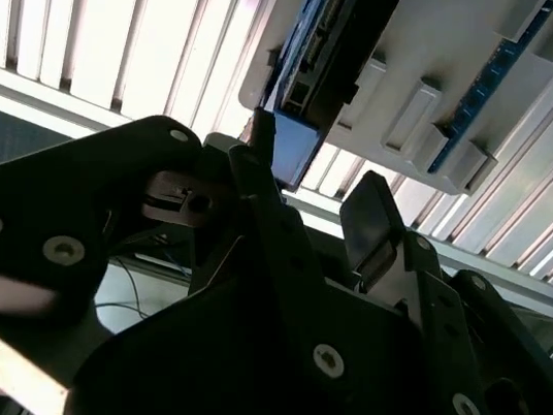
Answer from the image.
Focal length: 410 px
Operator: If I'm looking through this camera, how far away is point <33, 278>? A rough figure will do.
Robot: 6 cm
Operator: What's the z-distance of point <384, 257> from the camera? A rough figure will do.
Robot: 12 cm
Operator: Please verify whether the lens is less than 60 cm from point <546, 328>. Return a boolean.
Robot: false
